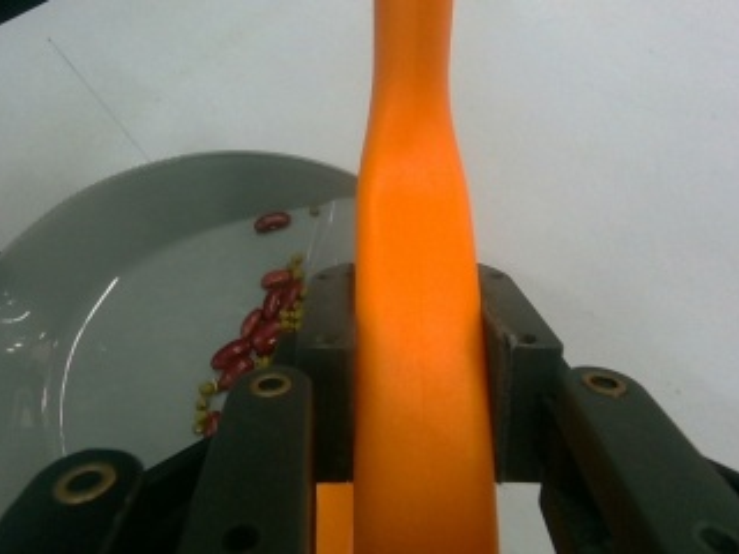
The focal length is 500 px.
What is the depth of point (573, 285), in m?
0.197
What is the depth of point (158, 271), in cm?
22.6
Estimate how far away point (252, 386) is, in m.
0.071
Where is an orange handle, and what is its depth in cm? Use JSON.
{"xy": [426, 478], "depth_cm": 7.5}
